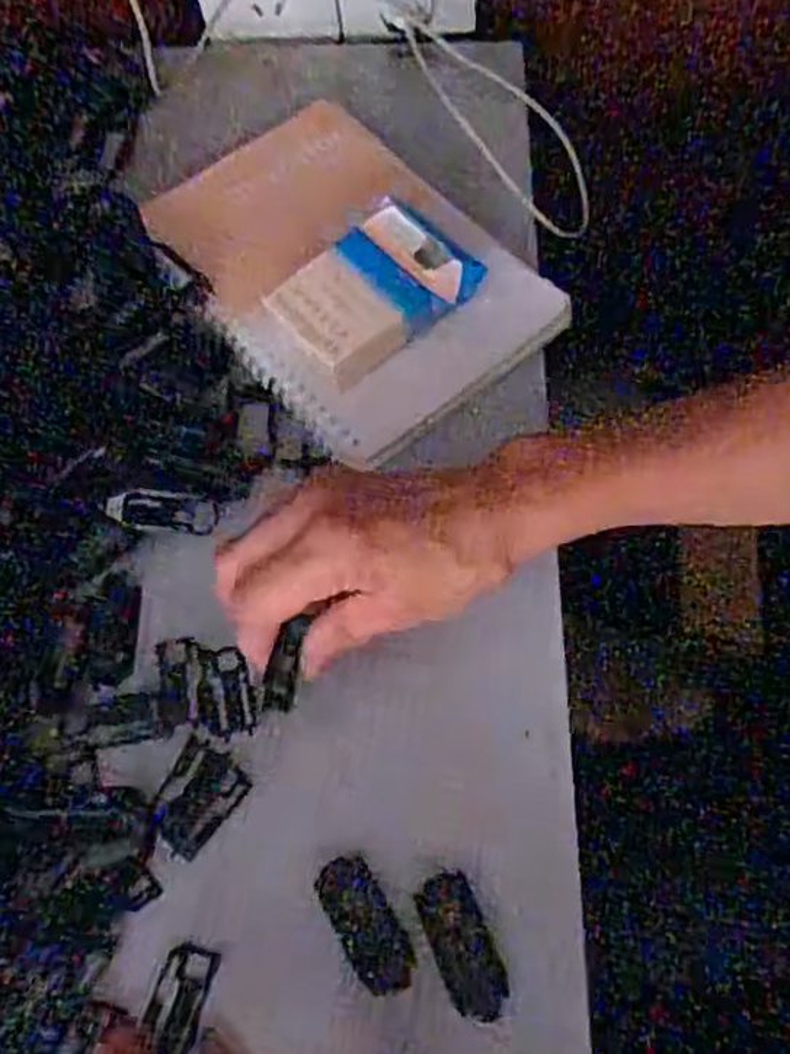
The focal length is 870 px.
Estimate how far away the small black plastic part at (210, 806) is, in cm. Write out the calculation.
Opposite edges: (231, 752), (172, 855)
Real size ≈ 4.8 cm
Size in pixels = √((231 − 172)² + (855 − 752)²) = 119 px
Distance = focal length × real size / size in pixels = 870 × 4.8 / 119 = 35.1 cm
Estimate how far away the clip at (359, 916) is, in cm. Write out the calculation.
Opposite edges: (327, 862), (404, 990)
Real size ≈ 5.7 cm
Size in pixels = √((404 − 327)² + (990 − 862)²) = 149 px
Distance = focal length × real size / size in pixels = 870 × 5.7 / 149 = 33.3 cm
